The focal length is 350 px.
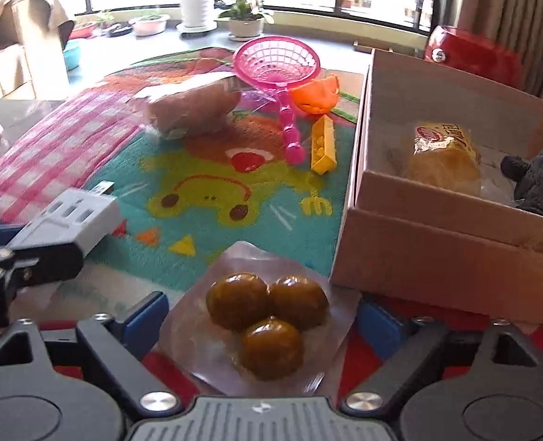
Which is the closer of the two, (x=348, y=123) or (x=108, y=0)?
(x=348, y=123)

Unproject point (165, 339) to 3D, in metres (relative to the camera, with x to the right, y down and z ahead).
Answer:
(-0.047, 0.054, 0.147)

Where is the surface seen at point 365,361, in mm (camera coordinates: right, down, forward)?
(42, 63, 143)

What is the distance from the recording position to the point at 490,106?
0.832 ft

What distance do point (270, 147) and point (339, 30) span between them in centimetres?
266.2

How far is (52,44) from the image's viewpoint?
1239mm

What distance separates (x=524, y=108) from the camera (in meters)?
0.244

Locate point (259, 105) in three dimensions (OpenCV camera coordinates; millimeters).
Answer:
(-11, -107, 314)

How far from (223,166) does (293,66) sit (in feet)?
0.432

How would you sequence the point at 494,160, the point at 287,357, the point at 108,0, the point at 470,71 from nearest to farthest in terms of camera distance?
the point at 287,357 < the point at 494,160 < the point at 470,71 < the point at 108,0

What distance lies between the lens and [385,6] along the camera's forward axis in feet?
7.527

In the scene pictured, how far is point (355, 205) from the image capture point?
13.8cm

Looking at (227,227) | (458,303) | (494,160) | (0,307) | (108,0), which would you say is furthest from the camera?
(108,0)

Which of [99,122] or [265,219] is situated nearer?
[265,219]

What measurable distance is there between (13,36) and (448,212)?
1670 millimetres

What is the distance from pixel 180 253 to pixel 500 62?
808 mm

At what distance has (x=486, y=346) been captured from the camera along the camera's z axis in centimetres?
7.2

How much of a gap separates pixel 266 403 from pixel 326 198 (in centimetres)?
17.5

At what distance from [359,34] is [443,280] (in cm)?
276.3

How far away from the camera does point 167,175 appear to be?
9.14 inches

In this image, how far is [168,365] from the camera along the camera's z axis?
0.138 metres

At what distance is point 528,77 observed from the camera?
0.776 m

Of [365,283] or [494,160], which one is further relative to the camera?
[494,160]
